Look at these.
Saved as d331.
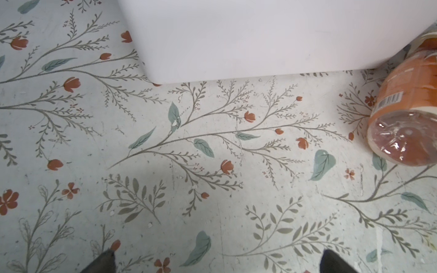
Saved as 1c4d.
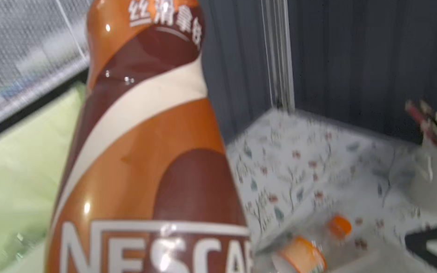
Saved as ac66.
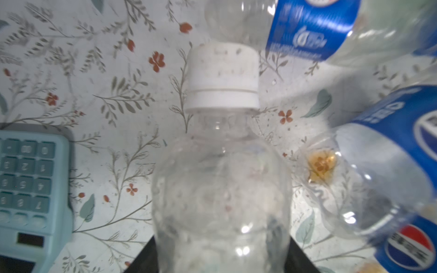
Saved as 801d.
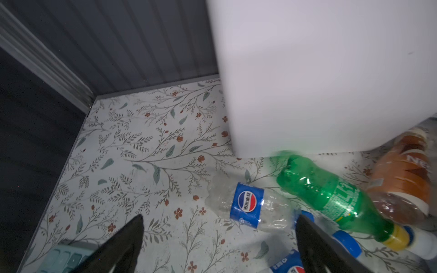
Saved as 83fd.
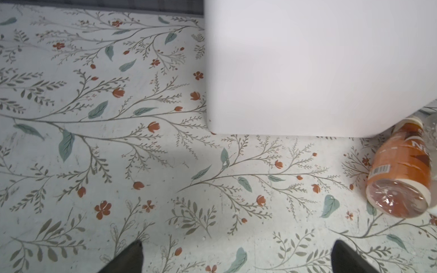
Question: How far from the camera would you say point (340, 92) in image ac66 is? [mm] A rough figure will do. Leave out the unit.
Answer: 128

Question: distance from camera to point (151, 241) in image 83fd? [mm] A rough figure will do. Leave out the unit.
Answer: 200

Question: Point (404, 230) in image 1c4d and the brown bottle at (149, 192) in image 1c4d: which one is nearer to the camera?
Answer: brown bottle at (149, 192) in image 1c4d

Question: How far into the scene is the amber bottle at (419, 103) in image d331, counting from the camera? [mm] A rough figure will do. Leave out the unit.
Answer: 156

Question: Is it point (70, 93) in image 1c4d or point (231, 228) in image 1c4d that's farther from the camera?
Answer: point (70, 93) in image 1c4d

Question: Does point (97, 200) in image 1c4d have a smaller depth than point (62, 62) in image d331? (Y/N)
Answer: Y

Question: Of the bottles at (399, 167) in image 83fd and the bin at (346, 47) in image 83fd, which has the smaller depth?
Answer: bin

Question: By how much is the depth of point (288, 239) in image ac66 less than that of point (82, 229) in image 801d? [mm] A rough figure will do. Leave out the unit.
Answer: 217

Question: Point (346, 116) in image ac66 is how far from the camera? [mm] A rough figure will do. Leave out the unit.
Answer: 129

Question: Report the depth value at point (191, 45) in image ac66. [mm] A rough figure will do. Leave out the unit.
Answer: 144

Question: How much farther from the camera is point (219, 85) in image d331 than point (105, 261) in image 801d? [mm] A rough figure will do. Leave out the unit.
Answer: 151

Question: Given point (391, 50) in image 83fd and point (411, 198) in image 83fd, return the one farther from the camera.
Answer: point (411, 198) in image 83fd

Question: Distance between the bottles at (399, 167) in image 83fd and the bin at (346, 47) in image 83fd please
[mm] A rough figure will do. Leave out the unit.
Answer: 150

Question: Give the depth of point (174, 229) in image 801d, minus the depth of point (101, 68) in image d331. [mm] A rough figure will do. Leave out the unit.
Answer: 59

